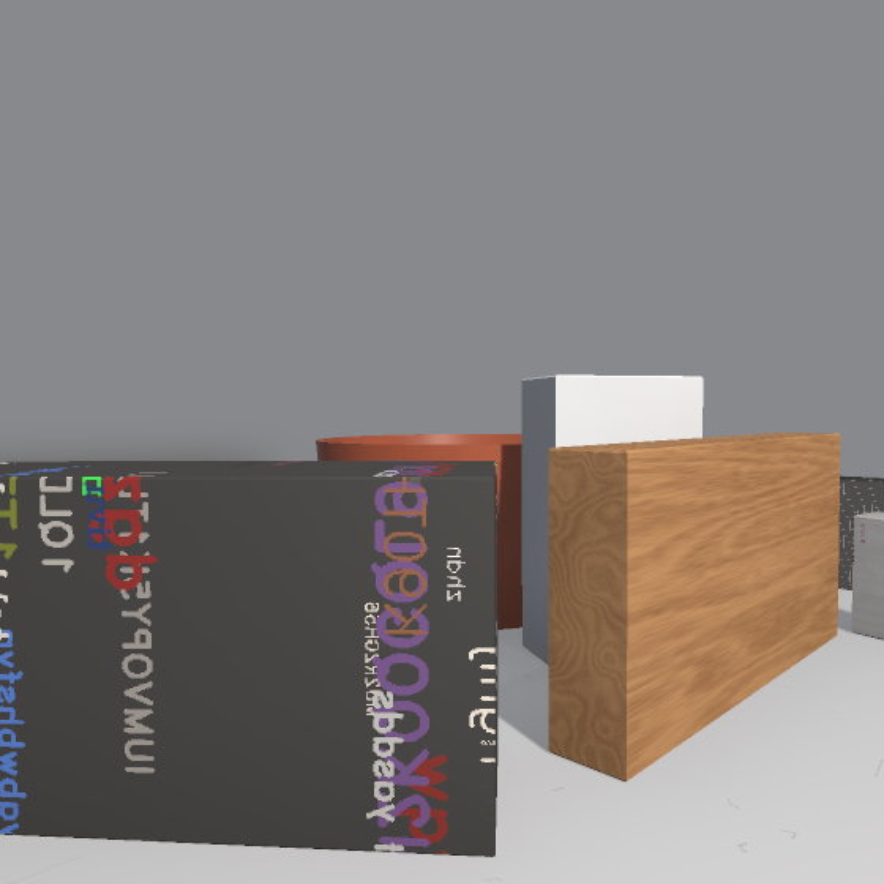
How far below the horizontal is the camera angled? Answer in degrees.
2°.
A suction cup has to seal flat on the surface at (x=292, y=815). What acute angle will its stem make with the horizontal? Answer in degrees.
0°.
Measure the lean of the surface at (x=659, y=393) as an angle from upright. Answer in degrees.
0°.
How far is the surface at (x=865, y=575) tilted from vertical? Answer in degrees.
0°.
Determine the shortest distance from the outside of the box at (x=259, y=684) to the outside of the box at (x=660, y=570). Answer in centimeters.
1.6 cm.
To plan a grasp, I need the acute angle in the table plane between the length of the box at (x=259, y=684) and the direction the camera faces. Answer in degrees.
85°.
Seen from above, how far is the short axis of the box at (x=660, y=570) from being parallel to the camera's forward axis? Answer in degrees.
45°.
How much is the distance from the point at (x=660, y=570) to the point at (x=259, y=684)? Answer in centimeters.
12.4 cm.
